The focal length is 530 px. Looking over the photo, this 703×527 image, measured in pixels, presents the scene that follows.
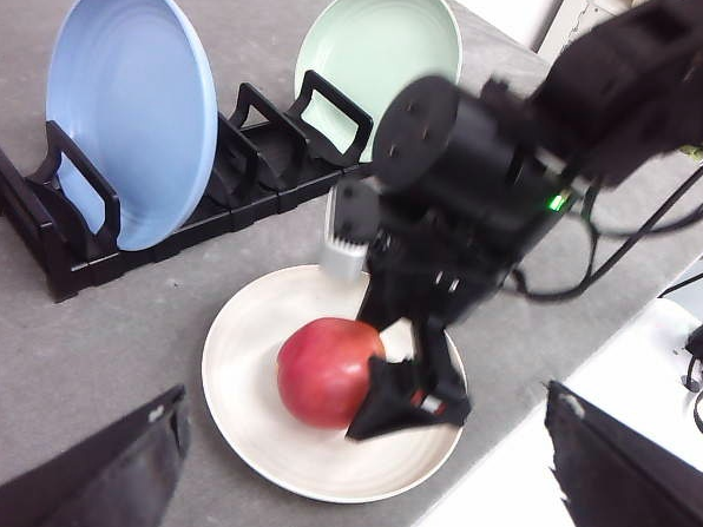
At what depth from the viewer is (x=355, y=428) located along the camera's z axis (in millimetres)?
335

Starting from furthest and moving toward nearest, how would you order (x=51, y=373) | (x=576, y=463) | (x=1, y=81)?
1. (x=1, y=81)
2. (x=51, y=373)
3. (x=576, y=463)

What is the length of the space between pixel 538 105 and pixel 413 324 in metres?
0.148

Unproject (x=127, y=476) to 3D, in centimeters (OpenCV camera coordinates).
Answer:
(-4.0, 3.8, 9.7)

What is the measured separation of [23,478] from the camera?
0.086 m

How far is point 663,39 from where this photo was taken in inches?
8.70

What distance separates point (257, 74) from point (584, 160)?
562 millimetres

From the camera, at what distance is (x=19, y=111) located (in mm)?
551

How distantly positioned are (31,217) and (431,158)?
0.280 meters

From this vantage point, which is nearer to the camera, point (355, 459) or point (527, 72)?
point (355, 459)

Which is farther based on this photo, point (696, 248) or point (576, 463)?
point (696, 248)

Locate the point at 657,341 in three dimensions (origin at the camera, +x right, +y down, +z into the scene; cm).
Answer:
(32.2, 8.2, 55.6)

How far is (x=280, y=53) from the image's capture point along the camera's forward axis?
77.4cm

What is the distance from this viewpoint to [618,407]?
1.580 feet

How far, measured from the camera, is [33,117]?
1.802ft

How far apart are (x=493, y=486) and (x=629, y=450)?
1.119ft

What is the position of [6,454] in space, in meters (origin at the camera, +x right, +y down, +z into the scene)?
(-0.211, 0.117, 0.334)

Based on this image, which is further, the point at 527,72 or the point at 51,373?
the point at 527,72

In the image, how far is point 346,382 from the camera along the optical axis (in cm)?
34.1

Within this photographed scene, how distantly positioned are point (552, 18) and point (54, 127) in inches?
66.88

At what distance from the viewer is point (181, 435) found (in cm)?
11.8

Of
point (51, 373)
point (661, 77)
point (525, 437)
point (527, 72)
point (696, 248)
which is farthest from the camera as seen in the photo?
point (527, 72)

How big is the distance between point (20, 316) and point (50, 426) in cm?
9.4
